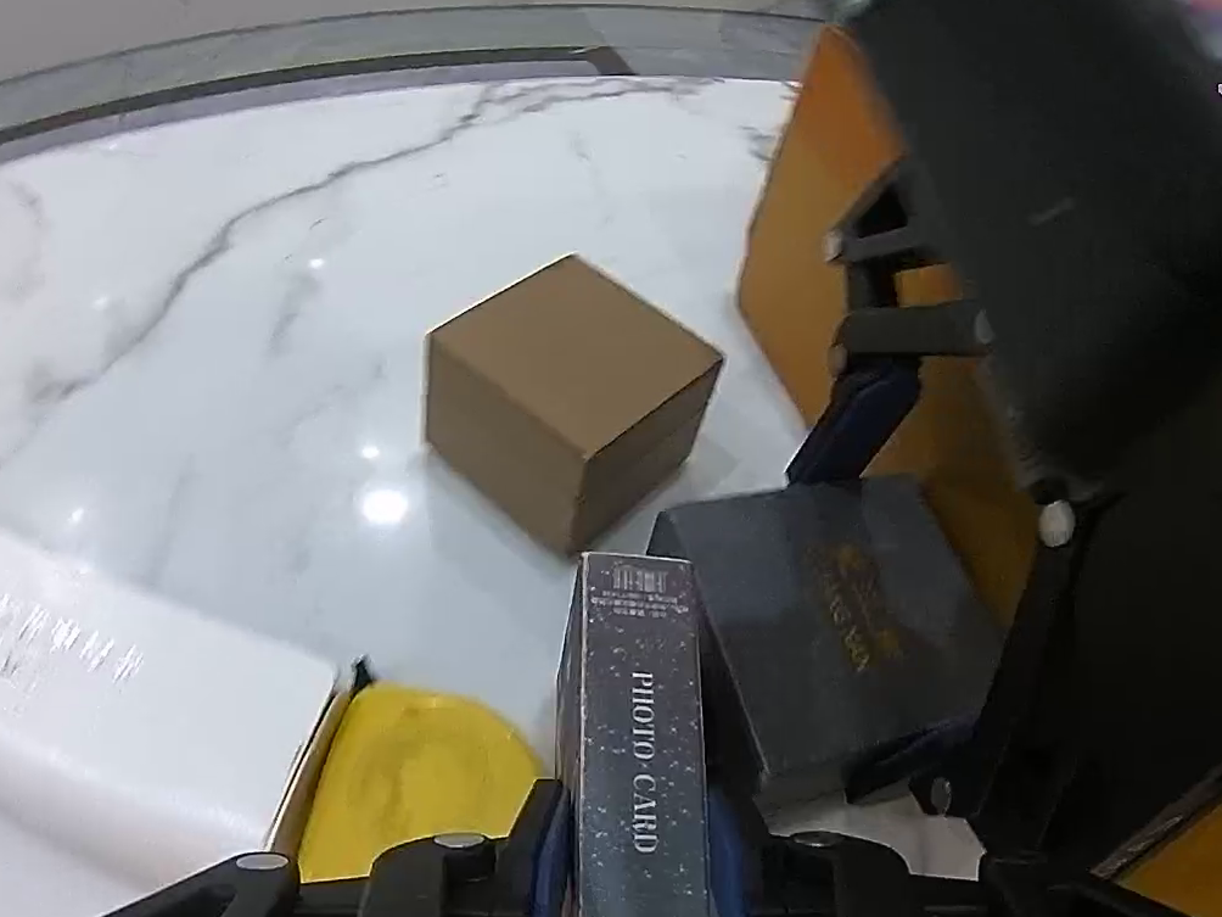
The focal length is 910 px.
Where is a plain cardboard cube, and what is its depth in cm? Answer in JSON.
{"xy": [573, 393], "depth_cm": 21.7}
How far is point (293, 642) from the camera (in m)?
0.214
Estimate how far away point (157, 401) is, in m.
0.247
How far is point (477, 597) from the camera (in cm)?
23.2
